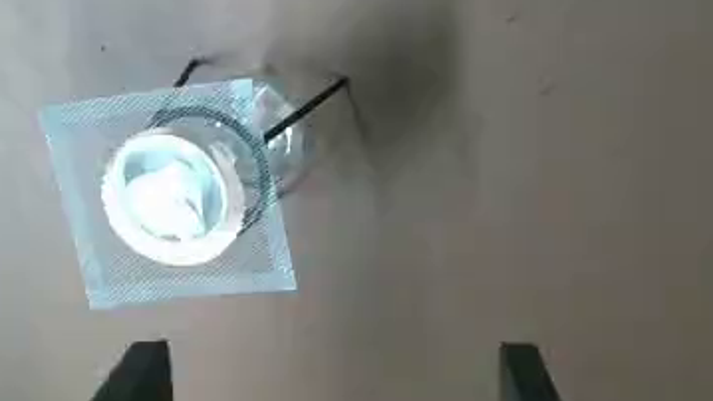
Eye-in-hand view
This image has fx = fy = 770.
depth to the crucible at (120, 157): 0.431m.
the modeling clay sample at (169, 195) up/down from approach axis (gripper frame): 0.032m down.
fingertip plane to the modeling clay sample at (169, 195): 0.276m.
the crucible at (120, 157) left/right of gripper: Left.
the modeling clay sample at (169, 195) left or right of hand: Left.
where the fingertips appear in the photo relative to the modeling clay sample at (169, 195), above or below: Below.
